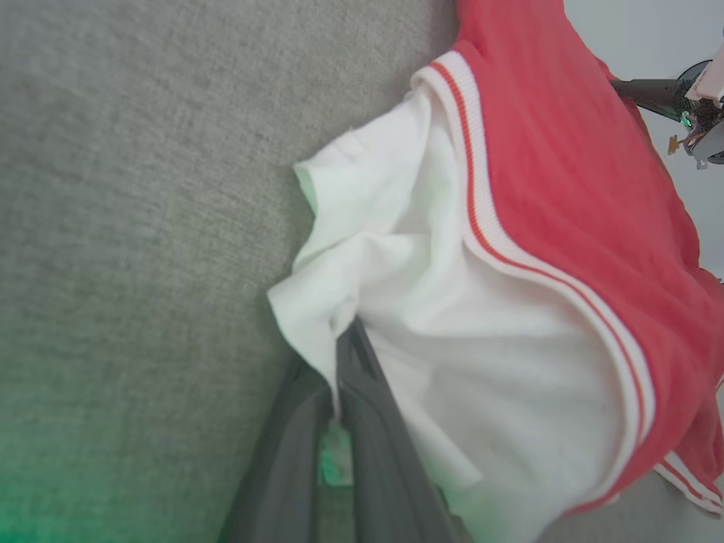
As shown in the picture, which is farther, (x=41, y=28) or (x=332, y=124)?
(x=332, y=124)

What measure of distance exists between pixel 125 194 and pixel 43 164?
0.041ft

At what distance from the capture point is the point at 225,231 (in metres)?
0.072

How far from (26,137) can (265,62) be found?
0.049 metres

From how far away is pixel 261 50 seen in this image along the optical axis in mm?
80

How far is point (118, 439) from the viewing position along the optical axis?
0.057 m

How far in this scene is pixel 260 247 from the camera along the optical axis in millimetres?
77

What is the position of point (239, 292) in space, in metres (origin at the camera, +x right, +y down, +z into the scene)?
(-0.025, 0.004, 0.073)

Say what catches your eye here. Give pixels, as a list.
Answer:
- sleeve (429,316)

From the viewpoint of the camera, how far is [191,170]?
0.222ft

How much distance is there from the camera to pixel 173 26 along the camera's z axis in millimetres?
69

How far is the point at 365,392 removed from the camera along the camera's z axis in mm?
70

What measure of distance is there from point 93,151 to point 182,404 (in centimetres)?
4.7

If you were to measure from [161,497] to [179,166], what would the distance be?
5.9 centimetres

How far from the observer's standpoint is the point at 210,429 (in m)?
0.068

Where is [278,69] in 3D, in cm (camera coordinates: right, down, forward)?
(-1.9, -4.7, 8.3)
